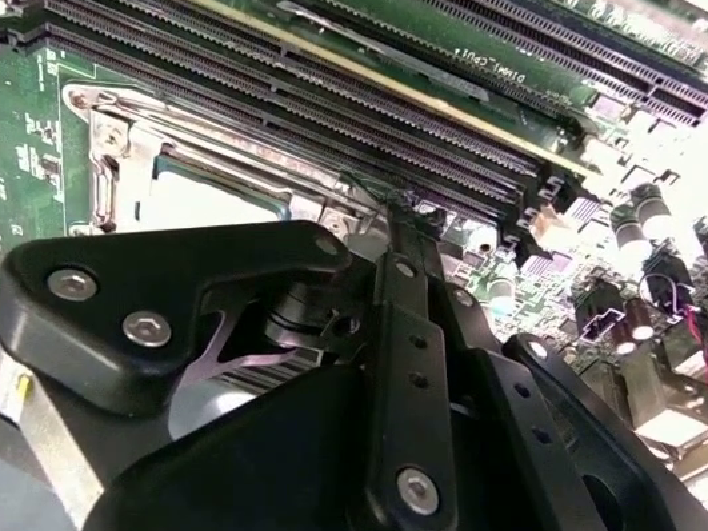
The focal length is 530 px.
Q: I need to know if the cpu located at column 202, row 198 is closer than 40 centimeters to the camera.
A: Yes
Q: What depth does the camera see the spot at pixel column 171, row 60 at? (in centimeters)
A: ~13.7 centimeters
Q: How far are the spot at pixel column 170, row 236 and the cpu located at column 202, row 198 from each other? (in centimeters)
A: ~6.8 centimeters
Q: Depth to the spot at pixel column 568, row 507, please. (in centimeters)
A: ~6.9 centimeters
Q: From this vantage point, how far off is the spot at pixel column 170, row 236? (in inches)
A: ~3.7 inches
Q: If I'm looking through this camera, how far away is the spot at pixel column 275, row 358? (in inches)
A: ~4.2 inches
